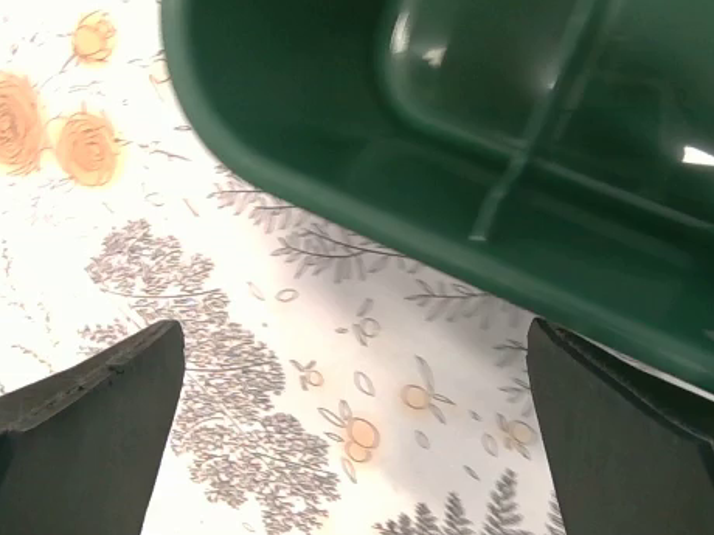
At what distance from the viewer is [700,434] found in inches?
3.08

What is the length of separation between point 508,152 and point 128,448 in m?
0.118

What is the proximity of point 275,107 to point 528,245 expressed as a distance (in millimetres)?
56

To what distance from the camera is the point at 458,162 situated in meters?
0.166

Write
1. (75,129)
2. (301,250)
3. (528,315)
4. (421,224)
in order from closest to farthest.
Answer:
1. (421,224)
2. (528,315)
3. (301,250)
4. (75,129)

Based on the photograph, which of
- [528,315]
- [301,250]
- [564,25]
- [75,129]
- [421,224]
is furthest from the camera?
[75,129]

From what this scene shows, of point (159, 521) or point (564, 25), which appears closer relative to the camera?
point (564, 25)

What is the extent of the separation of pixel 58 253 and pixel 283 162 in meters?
0.172

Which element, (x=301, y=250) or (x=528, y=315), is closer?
(x=528, y=315)

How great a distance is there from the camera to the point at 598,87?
15.5 centimetres

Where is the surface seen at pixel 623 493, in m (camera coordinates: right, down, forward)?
(0.042, 0.036, 0.096)

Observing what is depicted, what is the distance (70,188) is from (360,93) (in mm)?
128

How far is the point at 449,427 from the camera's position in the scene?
193mm

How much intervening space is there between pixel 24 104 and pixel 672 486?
9.52 inches

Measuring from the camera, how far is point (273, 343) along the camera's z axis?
21.0cm

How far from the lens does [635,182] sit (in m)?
0.156

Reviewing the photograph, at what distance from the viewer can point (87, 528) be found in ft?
0.322

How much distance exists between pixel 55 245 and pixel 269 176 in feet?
0.565

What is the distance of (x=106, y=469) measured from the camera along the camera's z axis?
0.344ft

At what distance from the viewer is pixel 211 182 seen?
20.5 cm

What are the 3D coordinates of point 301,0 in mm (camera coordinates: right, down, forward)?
(-12, -58, 131)

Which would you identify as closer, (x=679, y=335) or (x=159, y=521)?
(x=679, y=335)

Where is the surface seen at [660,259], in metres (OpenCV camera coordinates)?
(0.066, -0.002, 0.131)
